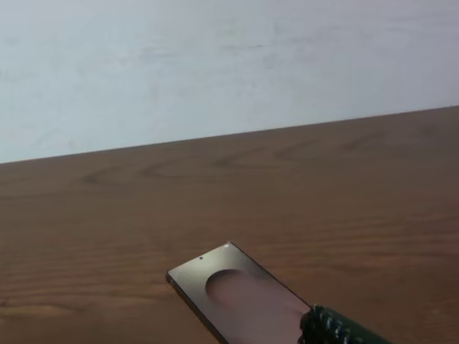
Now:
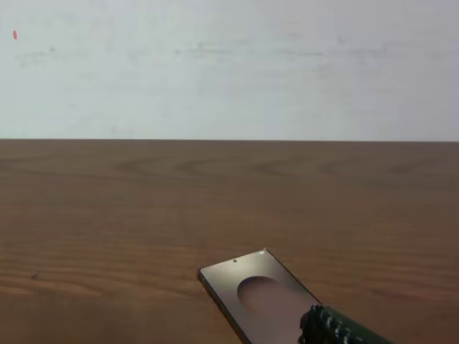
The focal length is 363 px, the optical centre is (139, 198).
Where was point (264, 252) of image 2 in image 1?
[229, 245]
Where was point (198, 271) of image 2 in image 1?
[166, 273]
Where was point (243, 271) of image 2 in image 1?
[210, 266]
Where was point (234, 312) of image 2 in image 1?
[204, 308]
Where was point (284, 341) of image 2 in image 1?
[255, 330]
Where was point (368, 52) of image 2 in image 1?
[304, 39]
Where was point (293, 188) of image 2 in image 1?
[252, 178]
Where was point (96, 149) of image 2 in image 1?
[57, 166]
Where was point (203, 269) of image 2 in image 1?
[170, 271]
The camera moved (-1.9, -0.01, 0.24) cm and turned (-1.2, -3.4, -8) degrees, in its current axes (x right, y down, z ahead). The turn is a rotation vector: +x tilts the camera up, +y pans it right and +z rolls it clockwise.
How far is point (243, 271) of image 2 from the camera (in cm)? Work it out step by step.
Same point in image 1: (210, 266)
Lens distortion: small
With the camera's turn undone = (210, 266) rotated by (1.2, 3.4, 8) degrees = (222, 270)
Shift in x = 222 - 243 = -21 px
Pixels from centre = 222 - 139 = 83 px
Depth = (focal length · move right - pixels from centre · move ahead) / shift = (363 · (-1.9) - 83 · 0.24) / (-21) = (-689.7 - 19.92) / (-21) = -709.62 / (-21) = 33.8 cm
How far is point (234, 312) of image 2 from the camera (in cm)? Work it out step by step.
Same point in image 1: (204, 308)
Lens distortion: small
With the camera's turn undone = (204, 308) rotated by (1.2, 3.4, 8) degrees = (210, 310)
Shift in x = 210 - 234 = -24 px
Pixels from centre = 210 - 139 = 71 px
Depth = (focal length · move right - pixels from centre · move ahead) / shift = (363 · (-1.9) - 71 · 0.24) / (-24) = (-689.7 - 17.04) / (-24) = -706.74 / (-24) = 29.4 cm
